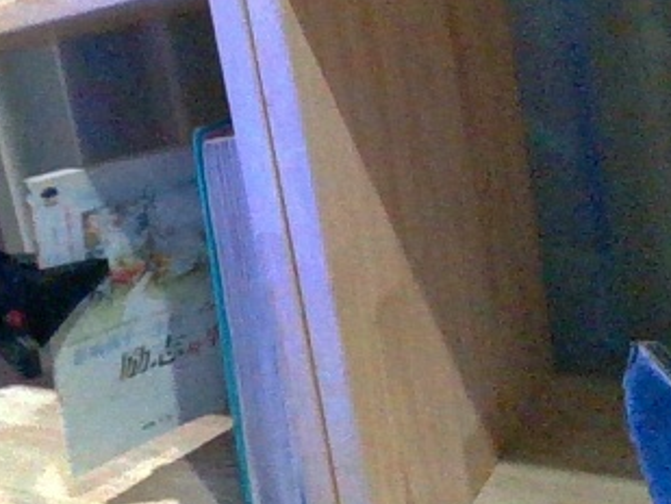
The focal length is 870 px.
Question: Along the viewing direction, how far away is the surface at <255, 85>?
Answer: About 38 centimeters from the camera.

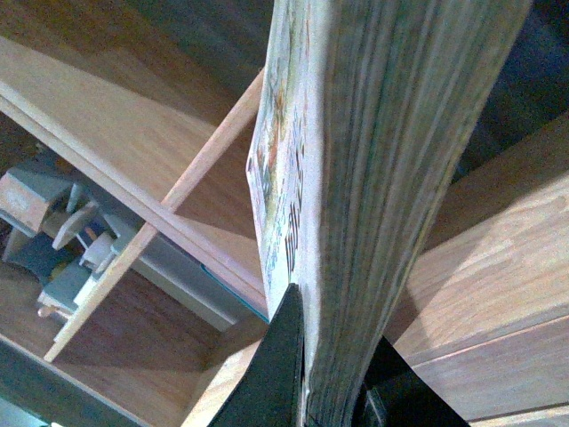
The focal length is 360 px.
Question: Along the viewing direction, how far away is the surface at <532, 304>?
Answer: About 35 centimeters from the camera.

